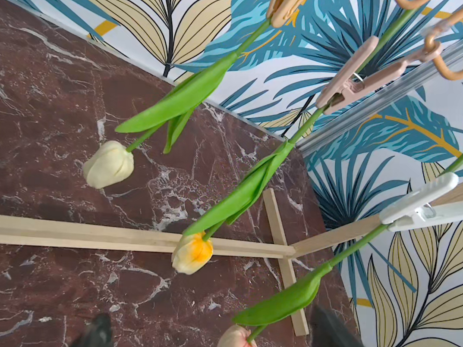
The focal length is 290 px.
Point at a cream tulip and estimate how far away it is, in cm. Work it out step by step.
Location: (109, 170)
Opposite edges: (91, 186), (126, 148)
Size in the image = sqrt((126 - 91)**2 + (186 - 148)**2) = 52 px
Physical size ~ 4.7 cm
Distance = focal length * physical size / size in the image = 290 * 4.7 / 52 = 26.2 cm
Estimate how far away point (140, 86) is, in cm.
53.8
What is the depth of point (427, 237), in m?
0.674
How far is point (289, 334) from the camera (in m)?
0.524
